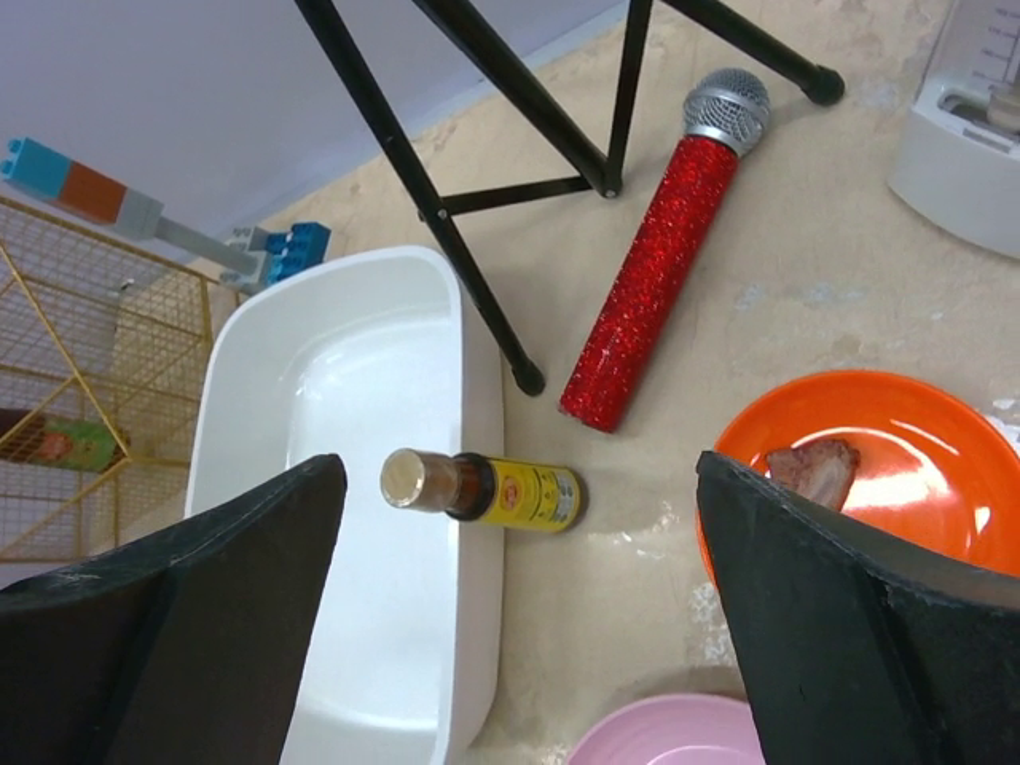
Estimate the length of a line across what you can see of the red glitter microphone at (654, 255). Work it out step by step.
True size ~ 22.2 cm
Endpoints: (575, 416), (746, 73)
Apparent size = sqrt((746 - 575)**2 + (416 - 73)**2) = 383 px
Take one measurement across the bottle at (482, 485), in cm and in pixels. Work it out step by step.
True size ~ 3.1 cm
Endpoints: (478, 519), (487, 458)
Apparent size = sqrt((487 - 478)**2 + (519 - 458)**2) = 62 px
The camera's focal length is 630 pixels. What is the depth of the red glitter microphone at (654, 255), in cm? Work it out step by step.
Distance from the camera = focal length * true size / apparent size = 630 * 22.2 / 383 = 36.5 cm
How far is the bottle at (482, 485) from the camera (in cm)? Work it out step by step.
Distance from the camera = focal length * true size / apparent size = 630 * 3.1 / 62 = 31.5 cm
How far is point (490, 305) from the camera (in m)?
0.37
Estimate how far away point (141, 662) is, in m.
0.07
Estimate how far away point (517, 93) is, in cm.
33.3
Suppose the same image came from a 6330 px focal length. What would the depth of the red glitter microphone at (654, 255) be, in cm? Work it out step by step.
Distance from the camera = focal length * true size / apparent size = 6330 * 22.2 / 383 = 366.9 cm
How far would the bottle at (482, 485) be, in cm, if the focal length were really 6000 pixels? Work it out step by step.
Distance from the camera = focal length * true size / apparent size = 6000 * 3.1 / 62 = 300.0 cm
